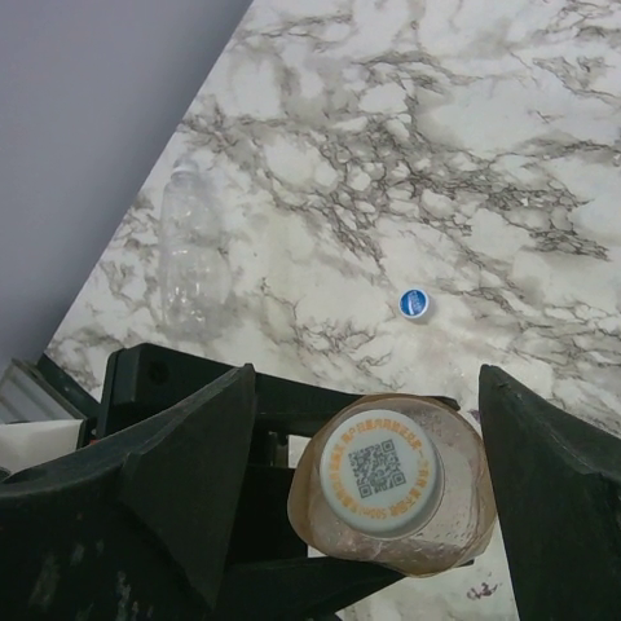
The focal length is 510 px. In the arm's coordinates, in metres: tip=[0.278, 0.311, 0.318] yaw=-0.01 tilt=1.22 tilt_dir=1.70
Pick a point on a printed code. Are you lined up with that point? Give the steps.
Printed code: at (375, 465)
Spot straight below the gripper: (392, 393)
Gap right in the image ≈ 0.010 m, ignoring height (the point only appears left of the landing spot because of the viewpoint)
Gap up in the image ≈ -0.024 m
Image right, in the arm's axes = (cos(yaw), sin(yaw)) = (cos(-0.01), sin(-0.01)) = (1.000, -0.010)
Image up, in the arm's axes = (-sin(yaw), cos(yaw)) = (0.010, 1.000)
Move = gap right · image right + gap up · image up = 0.010 · (1.000, -0.010) + (-0.024) · (0.010, 1.000) = (0.010, -0.024) m
Target = tip + move = (0.278, 0.311) + (0.010, -0.024) = (0.288, 0.287) m
Distance to move = √(0.010² + (-0.024)²) = 0.026 m
Lined up (within 0.02 m)? 0.026 ≥ 0.02, so no
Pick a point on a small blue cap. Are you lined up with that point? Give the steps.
Small blue cap: at (413, 303)
Spot straight below the gripper: (392, 393)
Gap right in the image ≈ -0.071 m, ignoring height (the point only appears right of the landing spot because of the viewpoint)
Gap up in the image ≈ 0.127 m
Image right, in the arm's axes = (cos(yaw), sin(yaw)) = (cos(-0.01), sin(-0.01)) = (1.000, -0.010)
Image up, in the arm's axes = (-sin(yaw), cos(yaw)) = (0.010, 1.000)
Move = gap right · image right + gap up · image up = -0.071 · (1.000, -0.010) + 0.127 · (0.010, 1.000) = (-0.070, 0.128) m
Target = tip + move = (0.278, 0.311) + (-0.070, 0.128) = (0.208, 0.439) m
Distance to move = √((-0.070)² + 0.128²) = 0.146 m
Lined up (within 0.02 m)? 0.146 ≥ 0.02, so no
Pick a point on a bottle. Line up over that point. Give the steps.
Bottle: at (390, 485)
Spot straight below the gripper: (392, 393)
Gap right in the image ≈ 0.014 m
Gap up in the image ≈ -0.029 m
Image right, in the arm's axes = (cos(yaw), sin(yaw)) = (cos(-0.01), sin(-0.01)) = (1.000, -0.010)
Image up, in the arm's axes = (-sin(yaw), cos(yaw)) = (0.010, 1.000)
Move = gap right · image right + gap up · image up = 0.014 · (1.000, -0.010) + (-0.029) · (0.010, 1.000) = (0.014, -0.029) m
Target = tip + move = (0.278, 0.311) + (0.014, -0.029) = (0.292, 0.282) m
Distance to move = √(0.014² + (-0.029)²) = 0.032 m
Lined up to begin with (within 0.02 m)? 0.032 ≥ 0.02, so no
